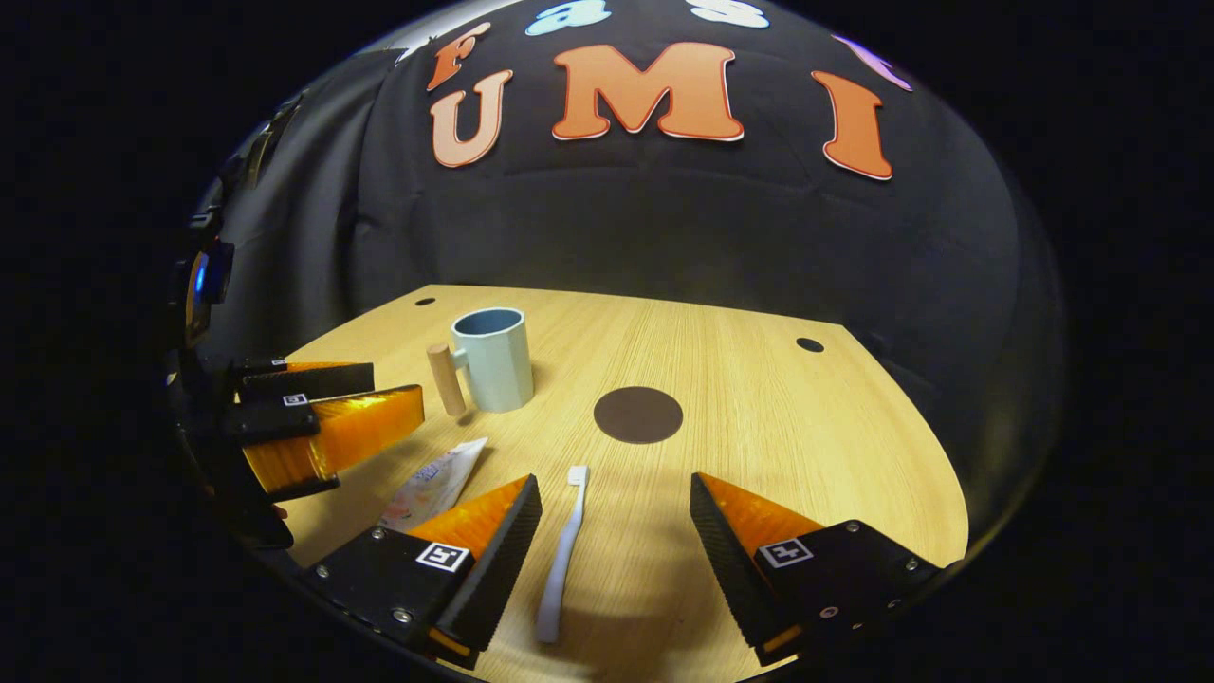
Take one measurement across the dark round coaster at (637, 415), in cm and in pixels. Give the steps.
True size ≈ 8.5 cm
Edge pixels: (594, 415), (683, 415)
Size in the image = 683 - 594 = 89 px
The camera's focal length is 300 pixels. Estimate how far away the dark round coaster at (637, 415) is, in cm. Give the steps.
Depth = focal length × true size / size in the image = 300 × 8.5 / 89 = 28.7 cm
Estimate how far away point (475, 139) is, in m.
0.50
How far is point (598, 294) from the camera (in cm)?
61.2
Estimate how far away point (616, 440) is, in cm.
25.2
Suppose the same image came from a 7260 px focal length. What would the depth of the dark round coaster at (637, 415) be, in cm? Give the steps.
Depth = focal length × true size / size in the image = 7260 × 8.5 / 89 = 693.4 cm
